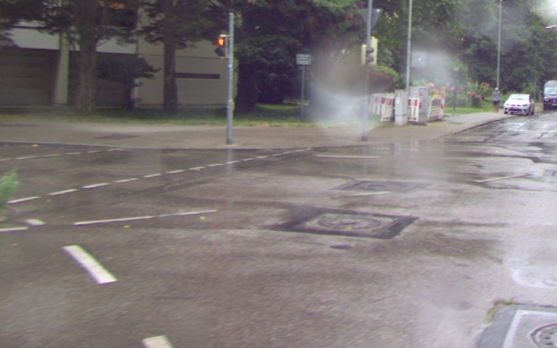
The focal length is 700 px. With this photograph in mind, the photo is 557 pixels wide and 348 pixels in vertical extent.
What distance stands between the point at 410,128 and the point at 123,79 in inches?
548

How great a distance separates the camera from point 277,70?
43407 mm

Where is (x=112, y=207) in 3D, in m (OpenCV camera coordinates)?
(-2.00, 0.37, 9.42)

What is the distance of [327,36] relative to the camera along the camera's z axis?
84.1 ft

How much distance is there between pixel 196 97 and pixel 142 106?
6493 millimetres

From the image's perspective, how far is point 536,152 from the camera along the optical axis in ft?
56.6

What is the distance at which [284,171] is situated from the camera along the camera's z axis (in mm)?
12944

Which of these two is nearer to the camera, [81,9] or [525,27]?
[81,9]

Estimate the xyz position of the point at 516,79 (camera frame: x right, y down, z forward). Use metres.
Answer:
(24.16, -9.03, 67.77)

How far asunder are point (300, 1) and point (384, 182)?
16.8 meters

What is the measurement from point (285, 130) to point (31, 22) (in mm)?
17632

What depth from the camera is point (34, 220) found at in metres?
8.48

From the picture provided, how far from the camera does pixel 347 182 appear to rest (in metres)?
11.1

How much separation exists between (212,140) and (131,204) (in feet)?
35.2

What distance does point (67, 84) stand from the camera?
38056mm

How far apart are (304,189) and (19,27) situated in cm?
2805

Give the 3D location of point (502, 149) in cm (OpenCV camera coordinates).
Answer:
(589, -55, 1779)

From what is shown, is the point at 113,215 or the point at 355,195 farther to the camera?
the point at 355,195

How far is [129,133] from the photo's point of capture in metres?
21.6

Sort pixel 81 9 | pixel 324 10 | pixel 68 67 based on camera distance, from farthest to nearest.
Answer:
1. pixel 68 67
2. pixel 81 9
3. pixel 324 10

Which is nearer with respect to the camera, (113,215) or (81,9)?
(113,215)

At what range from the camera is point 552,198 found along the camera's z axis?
30.1 feet

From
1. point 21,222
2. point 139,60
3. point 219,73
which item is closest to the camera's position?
point 21,222
